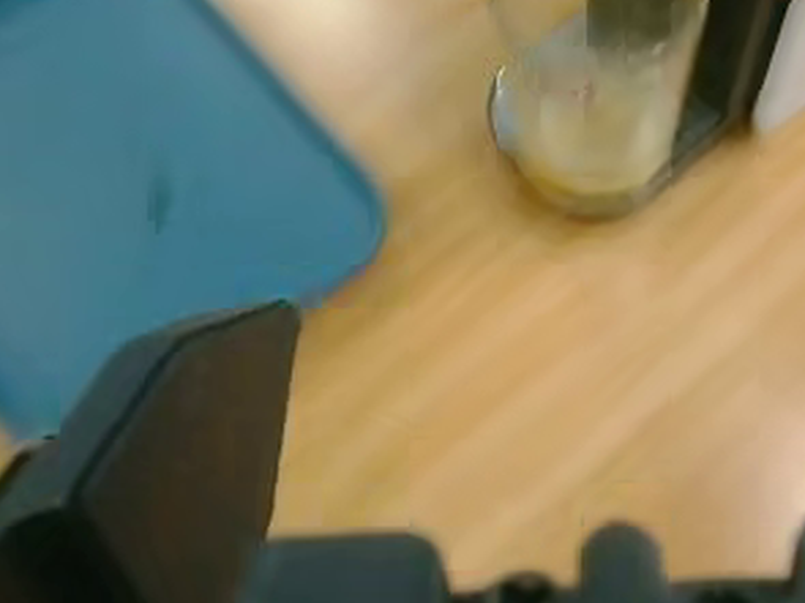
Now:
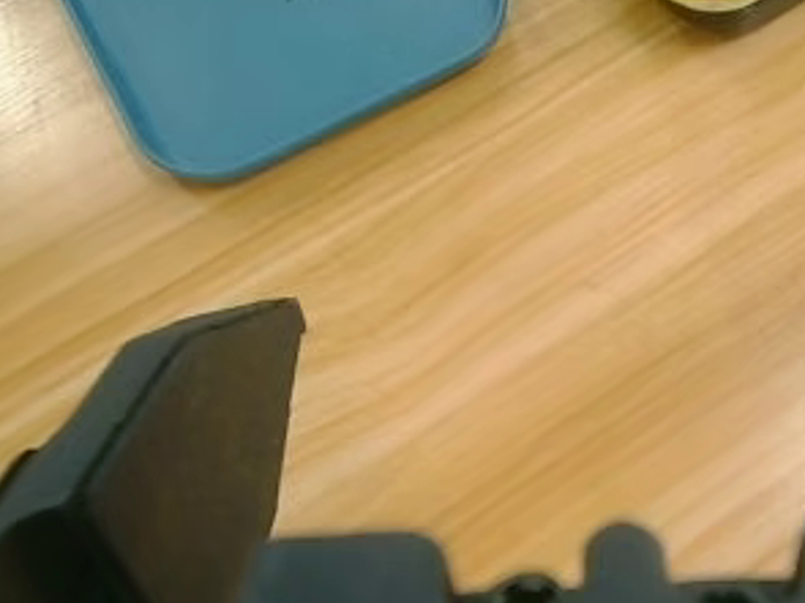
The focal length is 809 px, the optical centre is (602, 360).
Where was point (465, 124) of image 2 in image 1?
[357, 342]
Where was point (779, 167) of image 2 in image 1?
[695, 343]
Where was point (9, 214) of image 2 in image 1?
out of view
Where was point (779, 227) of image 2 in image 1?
[705, 407]
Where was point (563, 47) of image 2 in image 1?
[453, 246]
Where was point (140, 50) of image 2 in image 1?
out of view
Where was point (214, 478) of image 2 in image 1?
on the gripper
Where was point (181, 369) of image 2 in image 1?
on the gripper
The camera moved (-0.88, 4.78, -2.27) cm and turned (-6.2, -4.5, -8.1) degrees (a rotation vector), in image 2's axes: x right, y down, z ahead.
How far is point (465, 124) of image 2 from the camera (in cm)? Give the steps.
In image 1: (357, 342)
Lens distortion: small
With the camera's turn undone = (357, 342) rotated by (6.2, 4.5, 8.1) degrees = (434, 226)
Disparity in y = 226 - 124 = 102 px
Pixels from centre = 226 - 360 = -134 px
Depth = (focal length * move down - pixels from centre * move ahead) / disparity = (809 * 4.78 - (-134) * (-2.27)) / 102 = (3867.02 - 304.18) / 102 = 3562.84 / 102 = 34.9 cm
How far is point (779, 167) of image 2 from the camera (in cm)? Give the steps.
In image 1: (695, 343)
Lens distortion: small
With the camera's turn undone = (695, 343) rotated by (6.2, 4.5, 8.1) degrees = (769, 273)
Disparity in y = 273 - 167 = 106 px
Pixels from centre = 273 - 360 = -87 px
Depth = (focal length * move down - pixels from centre * move ahead) / disparity = (809 * 4.78 - (-87) * (-2.27)) / 106 = (3867.02 - 197.49) / 106 = 3669.53 / 106 = 34.6 cm
